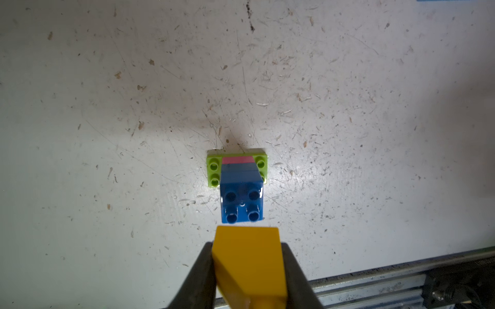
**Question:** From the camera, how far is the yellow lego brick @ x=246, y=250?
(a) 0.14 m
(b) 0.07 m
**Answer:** b

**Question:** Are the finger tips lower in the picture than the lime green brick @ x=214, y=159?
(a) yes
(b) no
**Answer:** a

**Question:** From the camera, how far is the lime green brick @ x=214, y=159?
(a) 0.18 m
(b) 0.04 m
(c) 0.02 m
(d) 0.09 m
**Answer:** a

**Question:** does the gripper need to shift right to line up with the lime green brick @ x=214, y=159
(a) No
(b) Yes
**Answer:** a

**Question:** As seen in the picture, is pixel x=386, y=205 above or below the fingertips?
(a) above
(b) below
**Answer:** a

